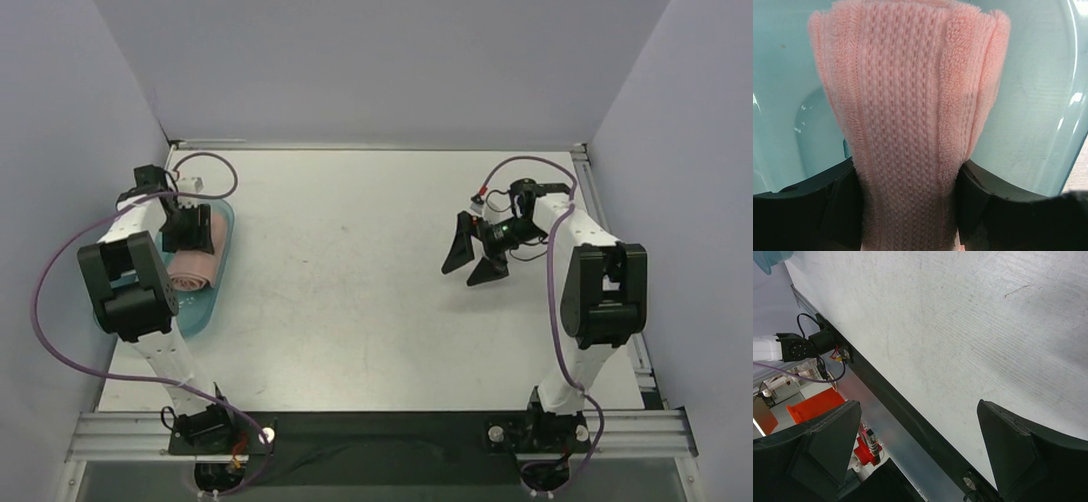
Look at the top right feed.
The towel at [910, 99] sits 0.076 metres from the gripper's fingertips.
